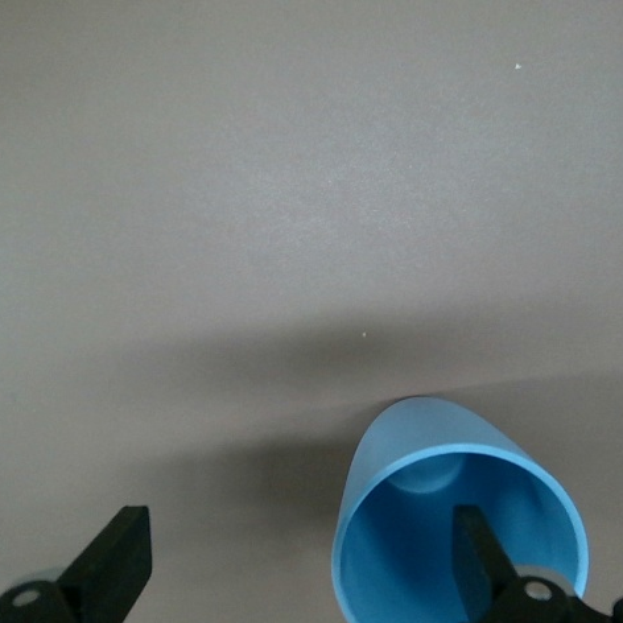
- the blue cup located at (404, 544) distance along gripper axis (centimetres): 6.7
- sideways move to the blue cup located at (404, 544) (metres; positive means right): +0.042
